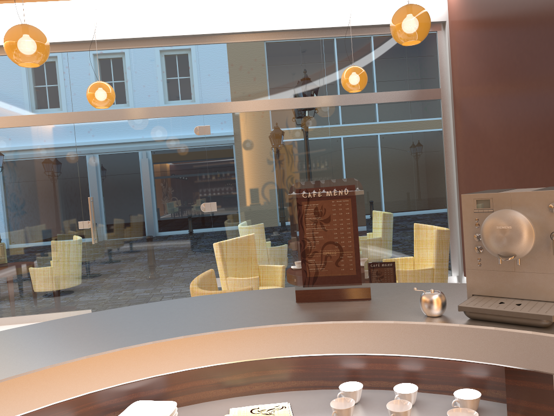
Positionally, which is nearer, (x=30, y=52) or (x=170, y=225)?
(x=30, y=52)

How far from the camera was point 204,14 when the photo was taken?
20.0 feet

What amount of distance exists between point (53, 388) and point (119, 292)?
5.28 meters

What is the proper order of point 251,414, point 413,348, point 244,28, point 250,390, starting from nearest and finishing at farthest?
1. point 413,348
2. point 251,414
3. point 250,390
4. point 244,28

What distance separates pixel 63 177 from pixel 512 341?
5977 mm

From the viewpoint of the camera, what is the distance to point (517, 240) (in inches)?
49.3

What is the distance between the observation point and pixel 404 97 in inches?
252

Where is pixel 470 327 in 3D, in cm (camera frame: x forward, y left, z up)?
(127, -51, -32)

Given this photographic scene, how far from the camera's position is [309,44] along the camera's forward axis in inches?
248

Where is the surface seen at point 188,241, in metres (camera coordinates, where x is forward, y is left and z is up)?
(6.28, 1.16, -0.44)

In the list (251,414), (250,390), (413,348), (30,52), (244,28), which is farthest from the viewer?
(244,28)

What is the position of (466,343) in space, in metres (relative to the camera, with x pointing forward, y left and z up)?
(1.28, -0.50, -0.36)

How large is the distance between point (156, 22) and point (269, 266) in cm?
342

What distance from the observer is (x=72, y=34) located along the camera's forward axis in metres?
5.98

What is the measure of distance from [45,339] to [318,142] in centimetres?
522

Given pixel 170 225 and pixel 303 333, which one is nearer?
pixel 303 333

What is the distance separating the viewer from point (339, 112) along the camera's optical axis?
6355 mm

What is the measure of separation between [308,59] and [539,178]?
3167 mm

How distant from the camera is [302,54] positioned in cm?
629

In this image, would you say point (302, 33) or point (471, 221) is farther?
point (302, 33)

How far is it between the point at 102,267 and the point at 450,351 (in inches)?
221

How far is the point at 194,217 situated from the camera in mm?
6270

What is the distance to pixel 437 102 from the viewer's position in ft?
21.1
